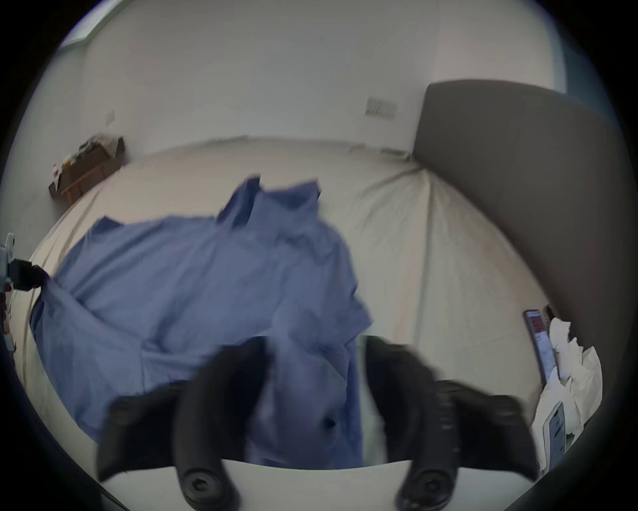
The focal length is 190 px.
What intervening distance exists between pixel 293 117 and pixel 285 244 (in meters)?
1.04

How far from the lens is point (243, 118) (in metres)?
0.89

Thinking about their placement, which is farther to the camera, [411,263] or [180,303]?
[411,263]

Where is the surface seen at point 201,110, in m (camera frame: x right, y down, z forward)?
(-0.755, -0.927, 0.811)

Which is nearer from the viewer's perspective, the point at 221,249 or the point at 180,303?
the point at 180,303

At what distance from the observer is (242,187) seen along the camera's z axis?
29.7 centimetres

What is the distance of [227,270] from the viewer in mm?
208

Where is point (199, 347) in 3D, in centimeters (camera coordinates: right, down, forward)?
(-11.0, 8.4, 13.9)

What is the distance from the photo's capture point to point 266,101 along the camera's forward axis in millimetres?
831

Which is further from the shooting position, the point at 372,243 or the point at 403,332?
the point at 372,243

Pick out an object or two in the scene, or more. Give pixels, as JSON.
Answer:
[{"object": "grey headboard", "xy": [517, 173]}]

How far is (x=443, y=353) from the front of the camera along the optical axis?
0.16 m

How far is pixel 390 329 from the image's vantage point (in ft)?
0.60

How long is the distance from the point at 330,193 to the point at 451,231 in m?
0.29

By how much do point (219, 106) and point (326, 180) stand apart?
1022mm

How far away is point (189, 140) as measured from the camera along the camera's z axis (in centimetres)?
93.9

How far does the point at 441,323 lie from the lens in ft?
0.62

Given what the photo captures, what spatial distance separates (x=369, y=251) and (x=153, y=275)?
31.1cm
